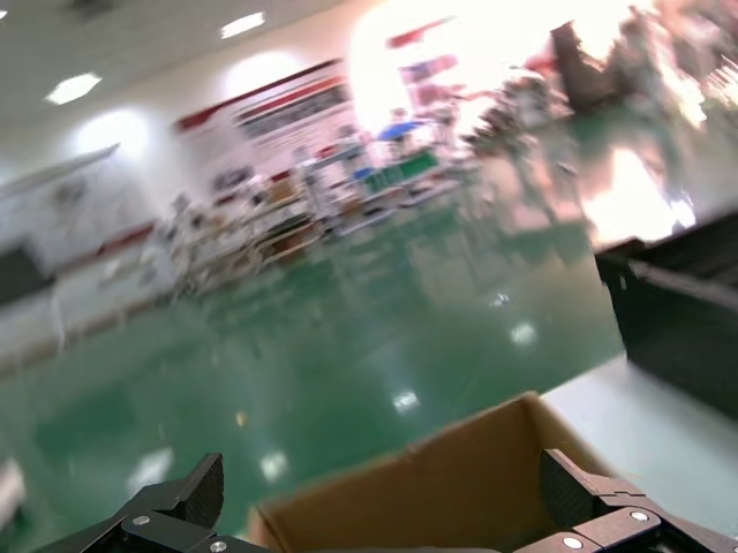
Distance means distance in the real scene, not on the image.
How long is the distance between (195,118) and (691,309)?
20.482ft

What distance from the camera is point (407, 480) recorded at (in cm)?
36.0

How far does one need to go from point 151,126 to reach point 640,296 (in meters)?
6.425

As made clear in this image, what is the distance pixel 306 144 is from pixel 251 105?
2.728 ft

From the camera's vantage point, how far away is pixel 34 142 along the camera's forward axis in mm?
5504

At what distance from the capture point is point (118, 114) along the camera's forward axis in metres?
5.711

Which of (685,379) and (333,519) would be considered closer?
(333,519)

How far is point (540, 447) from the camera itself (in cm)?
36.1

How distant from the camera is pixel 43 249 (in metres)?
5.890

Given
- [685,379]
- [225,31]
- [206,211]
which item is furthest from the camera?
[206,211]

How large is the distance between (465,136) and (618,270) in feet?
17.141

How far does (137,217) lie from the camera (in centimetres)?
605.4

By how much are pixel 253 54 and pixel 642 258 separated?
19.928ft

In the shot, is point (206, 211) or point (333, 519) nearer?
point (333, 519)

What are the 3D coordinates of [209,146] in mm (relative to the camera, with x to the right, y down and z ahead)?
(-2065, -1683, 5944)

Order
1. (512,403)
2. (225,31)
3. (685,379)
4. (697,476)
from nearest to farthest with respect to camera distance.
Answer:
(512,403)
(697,476)
(685,379)
(225,31)

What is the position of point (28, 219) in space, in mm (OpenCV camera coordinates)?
(-4315, -703, 5716)

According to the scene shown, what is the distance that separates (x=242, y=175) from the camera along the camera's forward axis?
6052 mm

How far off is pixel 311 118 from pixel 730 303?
19.335ft

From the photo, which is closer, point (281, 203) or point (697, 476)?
point (697, 476)

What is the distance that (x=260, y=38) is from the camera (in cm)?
559.3

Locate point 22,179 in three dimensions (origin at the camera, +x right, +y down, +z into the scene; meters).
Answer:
(-4.279, -1.188, 5.572)

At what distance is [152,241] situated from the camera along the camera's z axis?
239.74 inches
